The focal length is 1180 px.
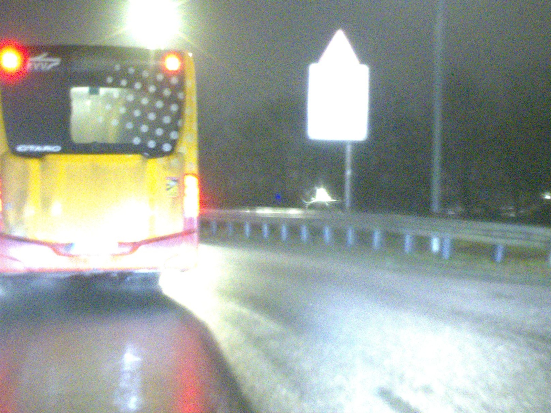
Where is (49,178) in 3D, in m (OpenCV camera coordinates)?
(-2.54, -0.32, 13.20)

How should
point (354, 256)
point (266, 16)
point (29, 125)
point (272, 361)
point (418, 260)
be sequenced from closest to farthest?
1. point (272, 361)
2. point (29, 125)
3. point (418, 260)
4. point (354, 256)
5. point (266, 16)

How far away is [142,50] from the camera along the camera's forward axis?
13.3 meters

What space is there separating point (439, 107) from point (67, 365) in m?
14.1

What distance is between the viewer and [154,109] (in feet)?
44.1

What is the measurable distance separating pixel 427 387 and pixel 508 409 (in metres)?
0.96

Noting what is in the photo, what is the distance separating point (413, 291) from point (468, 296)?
920 mm

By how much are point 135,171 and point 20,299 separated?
1928 mm

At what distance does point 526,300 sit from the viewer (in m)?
14.3

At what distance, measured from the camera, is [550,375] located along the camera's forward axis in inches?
360

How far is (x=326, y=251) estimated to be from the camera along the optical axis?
2231cm

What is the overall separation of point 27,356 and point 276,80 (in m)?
13.3

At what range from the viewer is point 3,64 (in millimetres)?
13089

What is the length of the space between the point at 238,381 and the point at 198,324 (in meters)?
4.73

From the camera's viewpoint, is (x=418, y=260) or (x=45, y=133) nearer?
(x=45, y=133)

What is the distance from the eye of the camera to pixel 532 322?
12.3 meters

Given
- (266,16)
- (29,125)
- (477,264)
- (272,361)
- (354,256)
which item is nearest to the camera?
(272,361)

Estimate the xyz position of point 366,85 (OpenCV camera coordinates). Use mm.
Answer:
(1976, -2615, 25611)

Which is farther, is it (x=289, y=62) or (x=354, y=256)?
(x=289, y=62)

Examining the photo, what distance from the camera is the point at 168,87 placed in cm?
1355

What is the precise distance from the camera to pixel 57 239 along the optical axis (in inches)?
520

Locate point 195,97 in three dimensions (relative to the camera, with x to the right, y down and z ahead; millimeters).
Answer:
(-914, -1245, 13504)

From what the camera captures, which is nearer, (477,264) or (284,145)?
(477,264)
